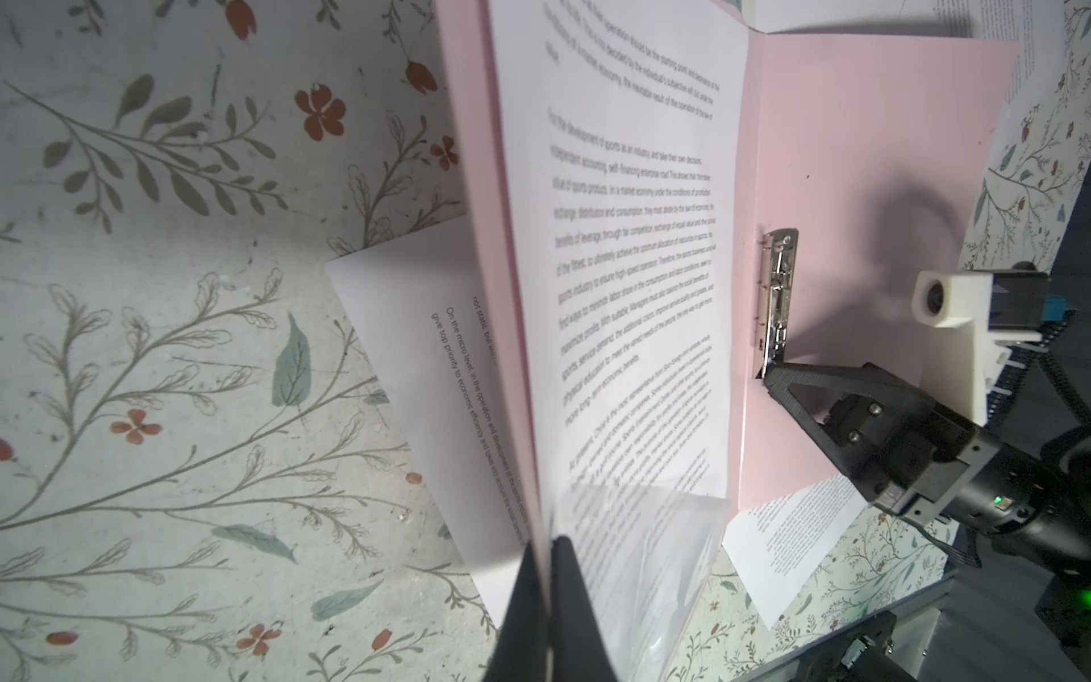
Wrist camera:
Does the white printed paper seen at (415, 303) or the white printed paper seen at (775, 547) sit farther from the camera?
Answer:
The white printed paper seen at (775, 547)
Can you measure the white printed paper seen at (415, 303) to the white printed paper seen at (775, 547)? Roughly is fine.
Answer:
373 millimeters
